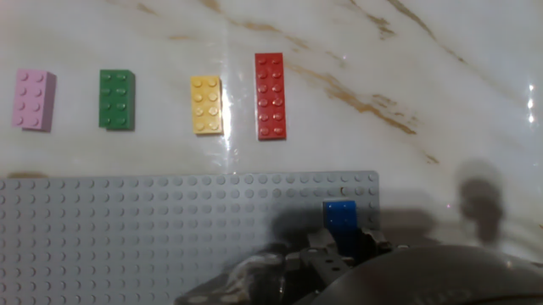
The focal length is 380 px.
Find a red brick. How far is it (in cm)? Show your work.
Location: (271, 83)
Edge pixels: (268, 54), (271, 139)
Span in the image = √((271 - 268)² + (139 - 54)²) = 85 px
True span ≈ 4.8 cm
Depth = focal length · true span / span in the image = 380 · 4.8 / 85 = 21.5 cm
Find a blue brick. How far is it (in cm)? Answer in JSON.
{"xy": [341, 217], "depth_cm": 19.6}
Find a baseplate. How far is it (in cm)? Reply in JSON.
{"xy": [127, 229], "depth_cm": 21.4}
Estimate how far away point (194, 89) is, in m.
0.214
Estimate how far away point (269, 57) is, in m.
0.217
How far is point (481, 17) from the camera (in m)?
0.231
